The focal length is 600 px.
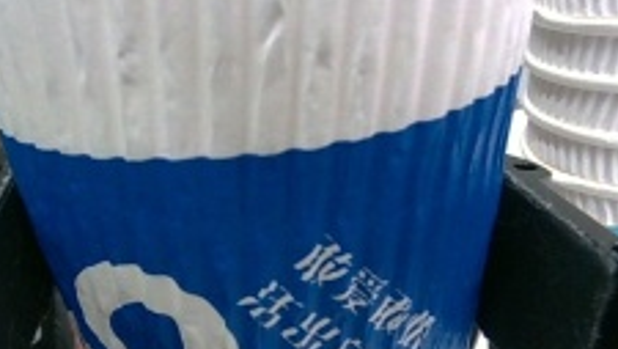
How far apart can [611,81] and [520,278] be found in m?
0.095

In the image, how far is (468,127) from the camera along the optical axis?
7.1cm

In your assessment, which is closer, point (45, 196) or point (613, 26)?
point (45, 196)

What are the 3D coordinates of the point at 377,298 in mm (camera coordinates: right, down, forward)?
(8, 15, 74)

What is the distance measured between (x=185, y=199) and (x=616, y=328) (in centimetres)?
5.6

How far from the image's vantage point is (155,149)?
0.061 metres

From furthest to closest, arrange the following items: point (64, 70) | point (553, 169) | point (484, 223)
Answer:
point (553, 169) > point (484, 223) > point (64, 70)

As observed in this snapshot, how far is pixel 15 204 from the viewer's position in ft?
0.264

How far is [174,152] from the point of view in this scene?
6.1 centimetres

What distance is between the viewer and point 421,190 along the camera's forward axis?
0.230ft

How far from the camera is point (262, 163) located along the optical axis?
6.2 cm

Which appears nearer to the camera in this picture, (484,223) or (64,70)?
(64,70)

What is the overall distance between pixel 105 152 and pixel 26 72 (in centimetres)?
1.2

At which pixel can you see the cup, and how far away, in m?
(240, 207), 0.064 m

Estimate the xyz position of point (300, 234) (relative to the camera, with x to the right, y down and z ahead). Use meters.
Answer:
(-0.001, 0.007, 0.066)

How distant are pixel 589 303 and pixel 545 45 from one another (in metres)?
0.121

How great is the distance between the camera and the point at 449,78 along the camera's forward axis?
66mm

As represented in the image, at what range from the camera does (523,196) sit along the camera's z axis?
0.094m
